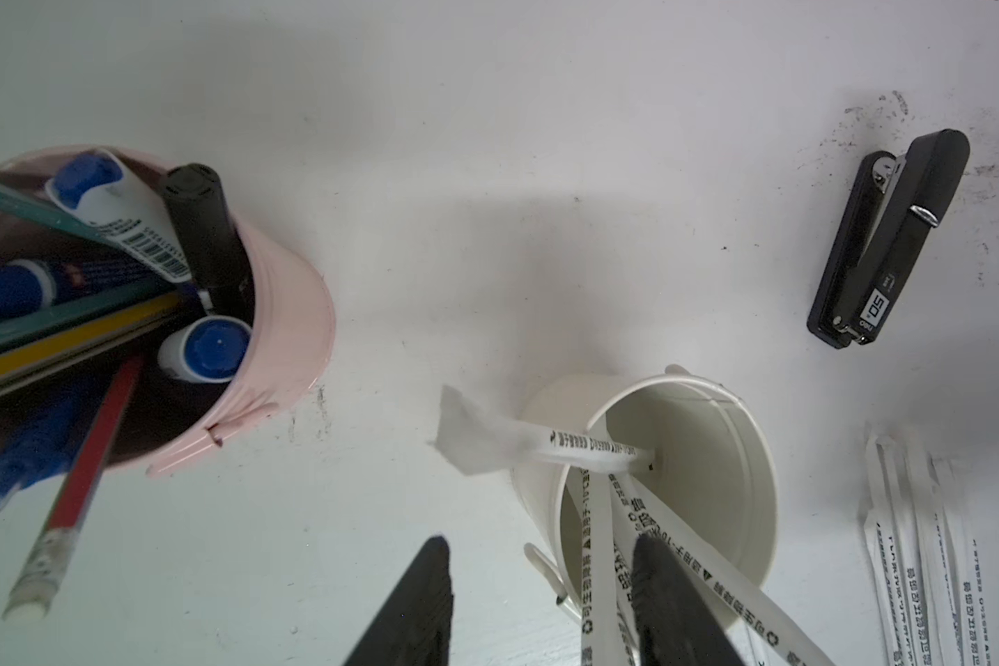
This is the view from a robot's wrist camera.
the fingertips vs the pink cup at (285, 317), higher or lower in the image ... lower
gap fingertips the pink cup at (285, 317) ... 13.8 centimetres
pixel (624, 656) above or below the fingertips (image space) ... below
